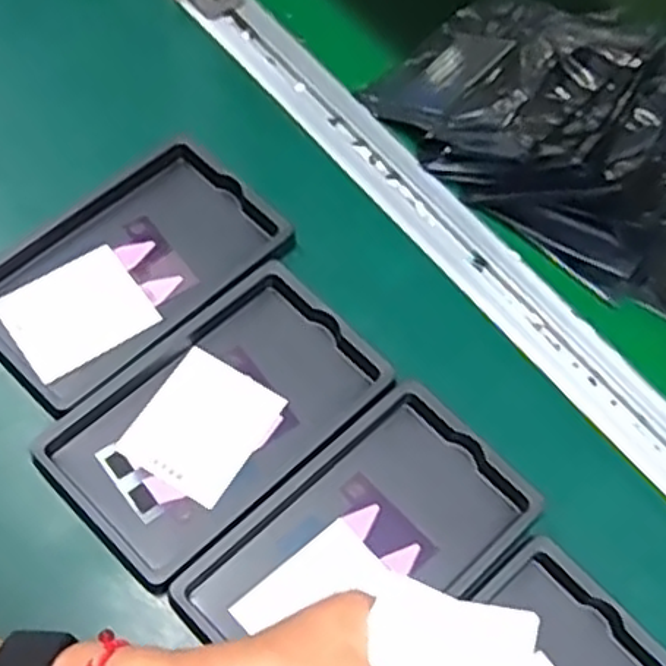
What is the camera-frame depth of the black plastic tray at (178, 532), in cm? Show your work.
Opposite edges: (91, 528), (331, 312)
Actual size parallel to the image plane ≈ 15.6 cm
Apparent size = √((331 − 91)² + (528 − 312)²) = 323 px
Focal length ≈ 830 px
Depth = focal length × actual size / apparent size = 830 × 15.6 / 323 = 40.1 cm
